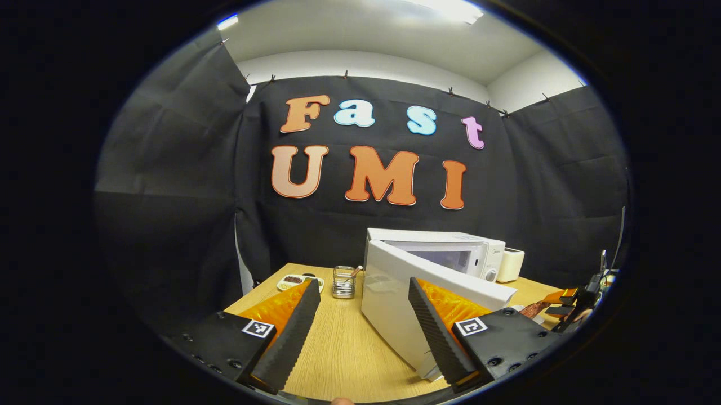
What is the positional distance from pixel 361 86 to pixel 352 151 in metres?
0.562

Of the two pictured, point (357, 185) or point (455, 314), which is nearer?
point (455, 314)

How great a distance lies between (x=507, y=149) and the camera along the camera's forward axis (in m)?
0.937

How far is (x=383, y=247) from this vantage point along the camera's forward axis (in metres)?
0.358

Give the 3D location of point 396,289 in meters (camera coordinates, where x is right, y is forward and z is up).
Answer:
(0.066, 0.283, -0.170)

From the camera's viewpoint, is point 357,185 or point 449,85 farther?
point 449,85

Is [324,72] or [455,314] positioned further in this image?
[324,72]

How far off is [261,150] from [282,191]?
0.315m

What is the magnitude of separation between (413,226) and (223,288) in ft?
3.533

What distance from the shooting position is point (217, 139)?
639mm

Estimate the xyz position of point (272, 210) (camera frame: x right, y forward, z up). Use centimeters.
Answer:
(-44.7, 85.8, -2.9)

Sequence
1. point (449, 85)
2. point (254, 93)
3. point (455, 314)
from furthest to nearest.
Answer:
point (449, 85)
point (254, 93)
point (455, 314)

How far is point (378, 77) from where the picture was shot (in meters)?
0.966

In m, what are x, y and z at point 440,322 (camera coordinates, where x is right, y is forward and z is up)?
(0.048, 0.077, -0.078)

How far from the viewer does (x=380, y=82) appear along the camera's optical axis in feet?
3.072

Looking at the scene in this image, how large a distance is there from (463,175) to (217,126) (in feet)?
4.585

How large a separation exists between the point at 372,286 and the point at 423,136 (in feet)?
3.025

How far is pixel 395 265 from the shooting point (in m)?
0.299

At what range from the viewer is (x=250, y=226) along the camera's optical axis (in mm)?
850

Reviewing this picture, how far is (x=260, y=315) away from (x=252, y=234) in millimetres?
938

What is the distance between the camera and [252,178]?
0.851 m

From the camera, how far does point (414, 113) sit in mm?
928

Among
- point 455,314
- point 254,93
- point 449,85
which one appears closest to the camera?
point 455,314
